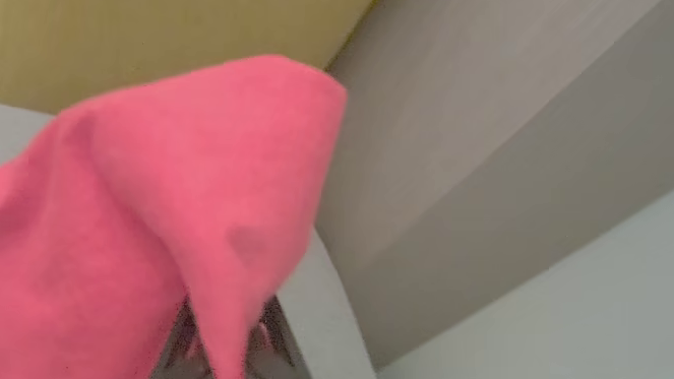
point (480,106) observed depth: 39.0 cm.
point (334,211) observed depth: 49.0 cm.
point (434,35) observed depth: 43.0 cm.
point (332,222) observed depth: 49.0 cm.
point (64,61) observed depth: 37.7 cm.
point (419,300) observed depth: 48.4 cm.
